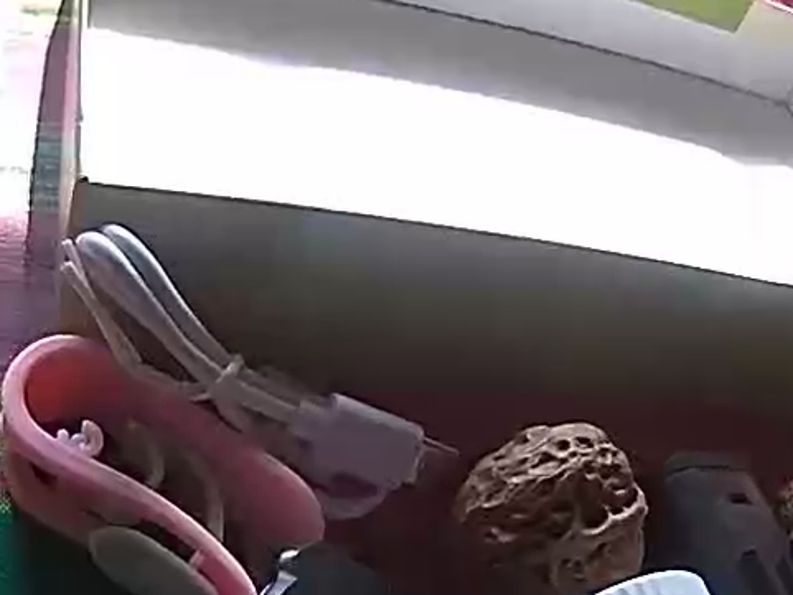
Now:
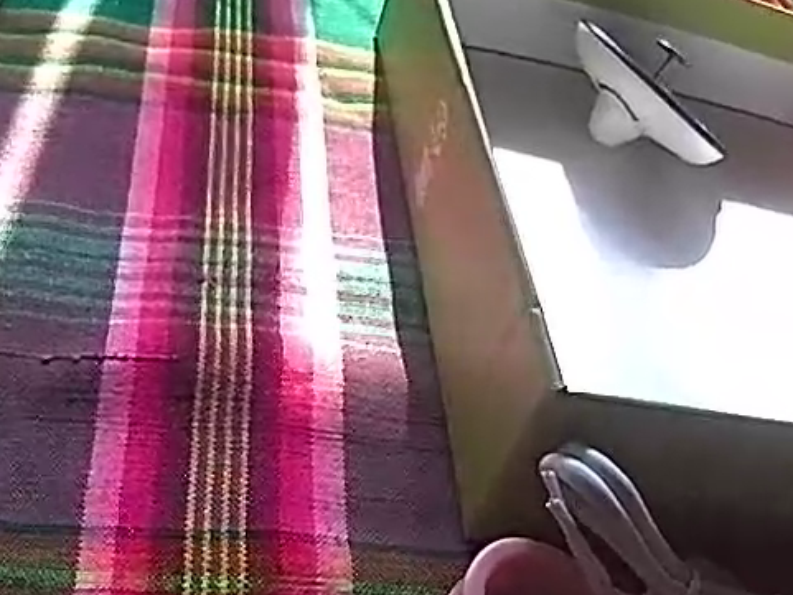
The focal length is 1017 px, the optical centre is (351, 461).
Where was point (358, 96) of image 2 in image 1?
[43, 11]
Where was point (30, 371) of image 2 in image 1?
out of view
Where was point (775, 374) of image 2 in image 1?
hidden
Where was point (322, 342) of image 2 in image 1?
out of view
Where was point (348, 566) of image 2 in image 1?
out of view
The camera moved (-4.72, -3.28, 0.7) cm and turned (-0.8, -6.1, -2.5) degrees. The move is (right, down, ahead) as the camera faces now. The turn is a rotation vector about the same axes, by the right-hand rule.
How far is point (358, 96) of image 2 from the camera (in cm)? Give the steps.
Same point in image 1: (43, 11)
Lens distortion: too large to triangulate
Estimated depth ≈ 22.0 cm
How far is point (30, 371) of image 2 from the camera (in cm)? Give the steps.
Same point in image 1: out of view, so can't triangulate
Estimated depth ≈ 15.7 cm
